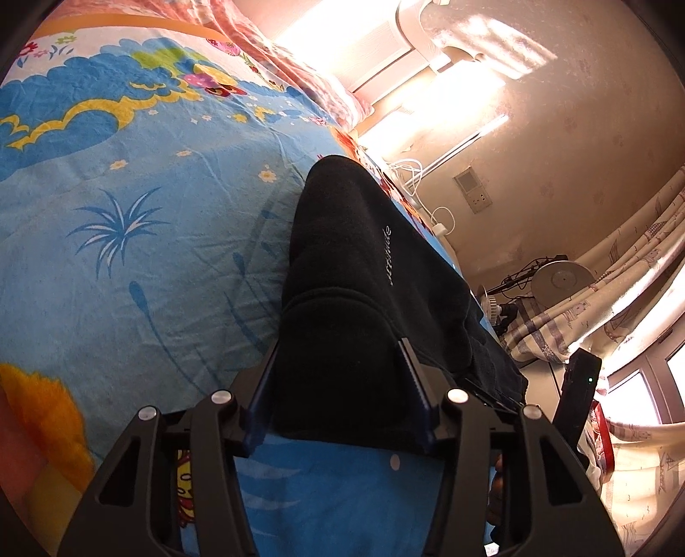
By my estimate, pixel 406,144 is 0.793 metres from the camera.
The depth at the bedsheet near 150,239 is 0.102 metres.
The z-distance from the camera to pixel 444,242 is 0.879 metres.
Of pixel 432,208 and pixel 303,120, the more remote from the camera is pixel 432,208.
From where the picture was taken, pixel 171,375 is about 0.085 metres away.
From the lens, pixel 168,371 is about 0.085 metres away.
Taking depth into account, the bedsheet near 150,239 and pixel 168,371 are 0.063 metres apart.
The distance between the lens and pixel 466,93 is 0.621 metres.
